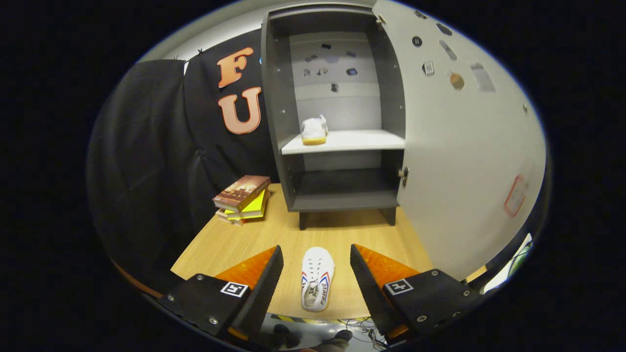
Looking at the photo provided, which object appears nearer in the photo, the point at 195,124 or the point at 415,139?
the point at 415,139

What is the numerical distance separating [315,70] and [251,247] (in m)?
0.773

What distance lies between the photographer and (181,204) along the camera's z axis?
2.265 ft

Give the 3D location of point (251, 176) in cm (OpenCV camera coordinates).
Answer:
(-31.3, -3.3, 71.6)

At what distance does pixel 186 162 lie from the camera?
0.696m

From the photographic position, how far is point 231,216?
21.49 inches

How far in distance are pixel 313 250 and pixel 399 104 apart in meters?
0.521

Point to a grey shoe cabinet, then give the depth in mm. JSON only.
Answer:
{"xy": [279, 112], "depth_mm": 370}

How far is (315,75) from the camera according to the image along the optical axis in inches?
19.30

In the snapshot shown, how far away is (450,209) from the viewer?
0.202m

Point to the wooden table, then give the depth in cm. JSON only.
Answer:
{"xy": [224, 244], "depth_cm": 46.2}

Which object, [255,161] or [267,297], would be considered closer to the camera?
[267,297]

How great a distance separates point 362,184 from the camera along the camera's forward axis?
1.764 ft

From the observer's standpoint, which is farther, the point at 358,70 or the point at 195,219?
the point at 195,219

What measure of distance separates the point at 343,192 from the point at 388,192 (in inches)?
5.68

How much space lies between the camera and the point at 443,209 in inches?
8.69

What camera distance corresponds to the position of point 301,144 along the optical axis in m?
0.402

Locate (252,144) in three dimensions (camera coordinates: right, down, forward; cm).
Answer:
(-34.1, -22.5, 77.3)

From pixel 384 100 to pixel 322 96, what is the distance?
236 millimetres
